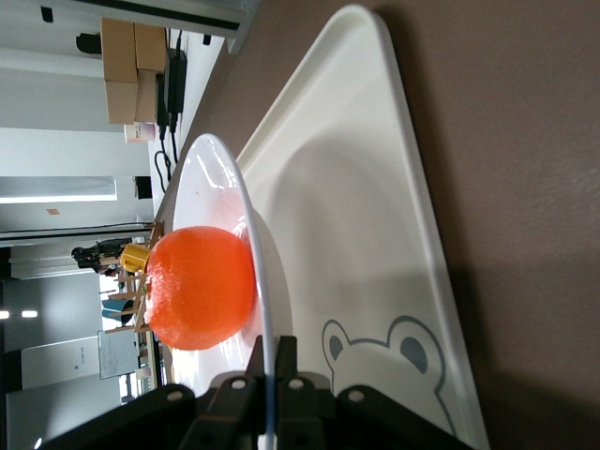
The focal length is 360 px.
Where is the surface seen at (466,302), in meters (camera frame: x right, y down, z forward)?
(0.063, 0.029, 0.139)

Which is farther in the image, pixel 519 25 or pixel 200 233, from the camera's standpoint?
pixel 200 233

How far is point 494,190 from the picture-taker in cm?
12.6

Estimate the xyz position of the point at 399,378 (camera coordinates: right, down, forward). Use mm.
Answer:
(47, 72, 172)

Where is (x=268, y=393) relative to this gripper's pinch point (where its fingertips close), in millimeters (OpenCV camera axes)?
(-1, -1, -36)

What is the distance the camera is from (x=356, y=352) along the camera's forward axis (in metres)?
0.203

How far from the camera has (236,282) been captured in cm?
20.6

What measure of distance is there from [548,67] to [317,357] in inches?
8.01

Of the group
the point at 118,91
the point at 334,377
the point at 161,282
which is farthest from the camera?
the point at 118,91

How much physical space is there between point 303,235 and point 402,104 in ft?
0.400

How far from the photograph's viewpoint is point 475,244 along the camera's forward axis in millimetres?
135

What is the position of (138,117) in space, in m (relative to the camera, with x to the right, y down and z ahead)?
(-0.414, -0.275, 0.909)

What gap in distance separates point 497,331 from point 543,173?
57 mm

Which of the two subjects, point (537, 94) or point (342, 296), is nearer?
point (537, 94)

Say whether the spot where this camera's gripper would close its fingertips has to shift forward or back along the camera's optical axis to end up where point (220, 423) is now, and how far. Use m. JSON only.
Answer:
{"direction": "back", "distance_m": 0.071}

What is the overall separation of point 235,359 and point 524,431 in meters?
0.175

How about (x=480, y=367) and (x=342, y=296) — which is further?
(x=342, y=296)

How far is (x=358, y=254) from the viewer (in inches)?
7.72

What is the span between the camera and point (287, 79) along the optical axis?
267 millimetres

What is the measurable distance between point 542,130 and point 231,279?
159 millimetres

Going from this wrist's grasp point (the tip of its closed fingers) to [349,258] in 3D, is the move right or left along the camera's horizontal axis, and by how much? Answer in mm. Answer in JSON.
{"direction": "right", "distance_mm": 37}

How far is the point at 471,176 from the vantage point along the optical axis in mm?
134

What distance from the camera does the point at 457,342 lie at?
137 mm

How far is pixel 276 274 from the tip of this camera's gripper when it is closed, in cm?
3.8

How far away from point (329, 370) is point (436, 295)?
4.60 inches

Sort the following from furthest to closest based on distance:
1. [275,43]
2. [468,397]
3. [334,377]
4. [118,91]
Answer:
[118,91] → [275,43] → [334,377] → [468,397]

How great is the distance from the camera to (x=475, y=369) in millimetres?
137
